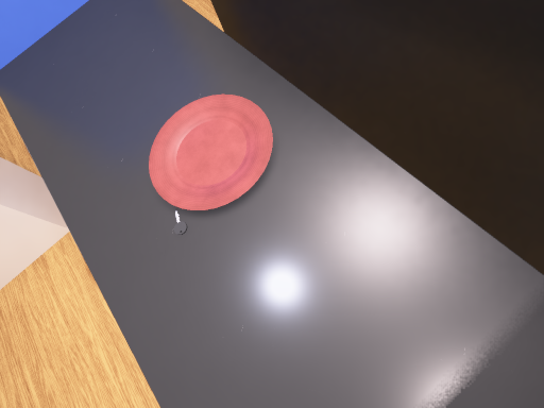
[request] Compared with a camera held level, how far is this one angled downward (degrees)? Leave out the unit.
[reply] 65
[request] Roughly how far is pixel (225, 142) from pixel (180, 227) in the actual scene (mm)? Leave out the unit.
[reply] 180
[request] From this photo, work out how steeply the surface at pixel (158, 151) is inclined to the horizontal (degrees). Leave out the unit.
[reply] 9
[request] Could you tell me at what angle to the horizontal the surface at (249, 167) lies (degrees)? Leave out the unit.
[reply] 13
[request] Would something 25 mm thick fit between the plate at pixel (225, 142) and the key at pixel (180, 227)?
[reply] no
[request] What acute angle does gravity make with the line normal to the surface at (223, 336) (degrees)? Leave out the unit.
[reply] 0
